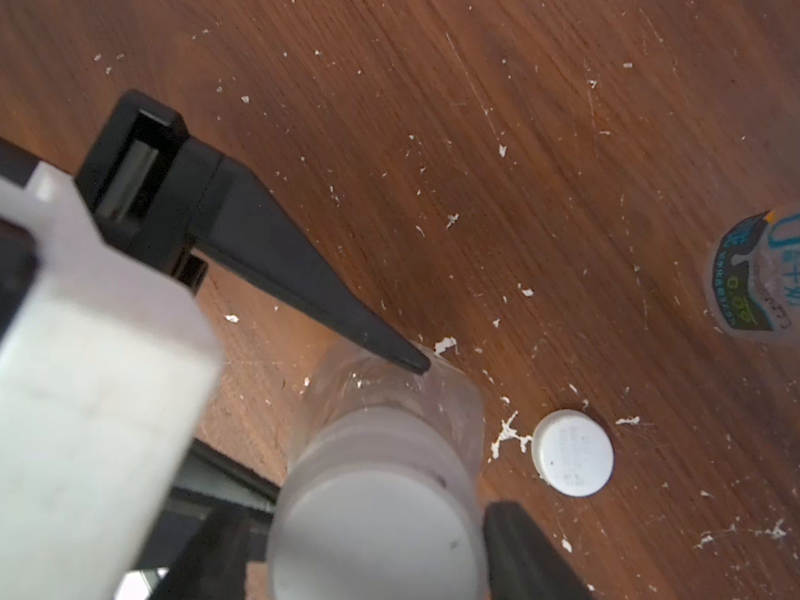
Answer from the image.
how much distance between gripper fingers and the white cap @ 570,446
8.9 in
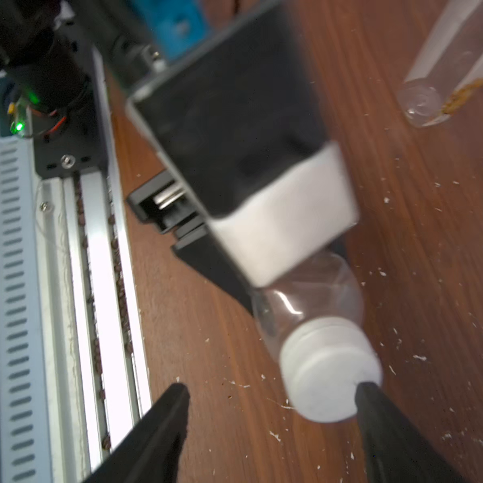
how much distance between gripper fingers and the white cap @ 329,376
1.1 in
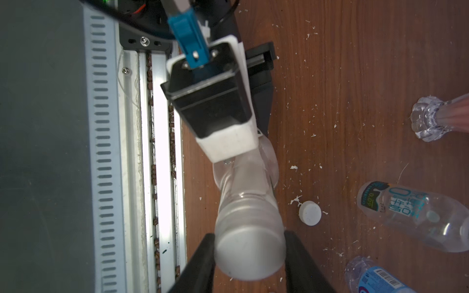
how much distance between gripper fingers and the white cap @ 310,210
10.1 in
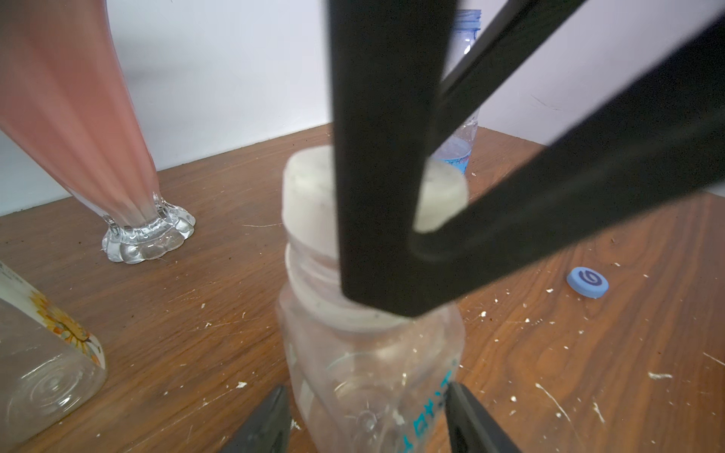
how much distance between gripper fingers and the blue cap @ 587,282
10.9 in
